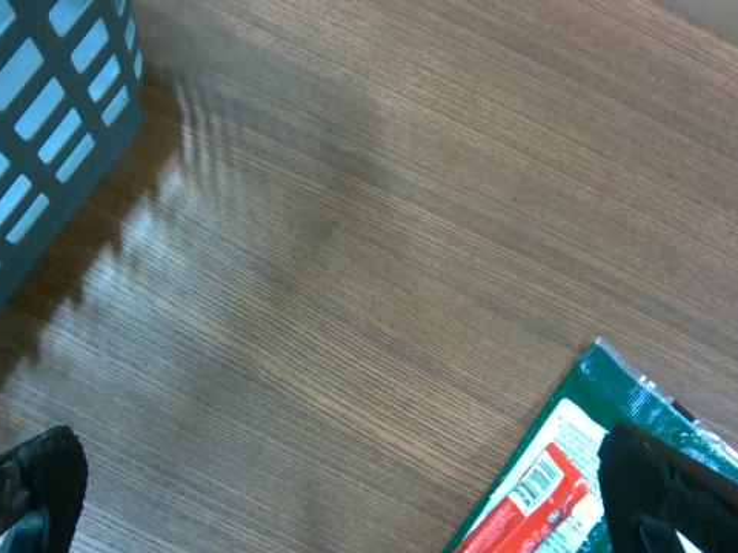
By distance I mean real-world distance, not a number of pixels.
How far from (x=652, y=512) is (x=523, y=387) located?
22.1 centimetres

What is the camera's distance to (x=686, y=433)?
0.981 feet

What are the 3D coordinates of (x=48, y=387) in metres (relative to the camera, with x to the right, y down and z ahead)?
(-0.170, 0.059, 0.254)

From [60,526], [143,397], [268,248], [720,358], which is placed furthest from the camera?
[720,358]

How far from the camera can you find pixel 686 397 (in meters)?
0.307

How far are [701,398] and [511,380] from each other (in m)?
0.120

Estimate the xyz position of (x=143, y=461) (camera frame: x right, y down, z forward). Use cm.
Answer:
(-11.7, 9.6, 25.3)

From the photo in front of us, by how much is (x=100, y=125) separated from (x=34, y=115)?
2.07 inches

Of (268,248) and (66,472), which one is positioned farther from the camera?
(268,248)

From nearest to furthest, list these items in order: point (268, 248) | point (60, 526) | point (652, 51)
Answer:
point (60, 526), point (268, 248), point (652, 51)

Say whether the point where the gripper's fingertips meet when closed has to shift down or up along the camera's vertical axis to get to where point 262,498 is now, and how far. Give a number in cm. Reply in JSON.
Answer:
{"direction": "down", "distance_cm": 8.2}

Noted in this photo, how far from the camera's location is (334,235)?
0.300 meters

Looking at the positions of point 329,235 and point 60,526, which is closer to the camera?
point 60,526

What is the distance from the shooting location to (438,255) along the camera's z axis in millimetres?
307

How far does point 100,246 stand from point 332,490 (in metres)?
0.188

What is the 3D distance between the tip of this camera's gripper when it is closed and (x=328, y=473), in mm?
185

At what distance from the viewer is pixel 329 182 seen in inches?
12.18

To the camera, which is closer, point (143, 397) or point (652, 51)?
point (143, 397)

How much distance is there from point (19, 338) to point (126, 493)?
102 millimetres

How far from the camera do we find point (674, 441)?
11.69 inches

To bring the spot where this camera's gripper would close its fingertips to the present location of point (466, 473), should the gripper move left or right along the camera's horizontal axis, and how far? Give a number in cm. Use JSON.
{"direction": "right", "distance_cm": 5.9}

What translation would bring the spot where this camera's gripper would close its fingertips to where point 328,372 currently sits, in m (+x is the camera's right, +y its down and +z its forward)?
(-0.018, 0.020, 0.184)

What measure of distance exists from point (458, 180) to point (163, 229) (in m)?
0.184

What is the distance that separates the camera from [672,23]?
1.255 feet

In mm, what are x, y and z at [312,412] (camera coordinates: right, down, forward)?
(-31, 74, 272)

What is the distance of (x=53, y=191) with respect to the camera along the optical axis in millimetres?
232

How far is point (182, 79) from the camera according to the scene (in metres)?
0.313
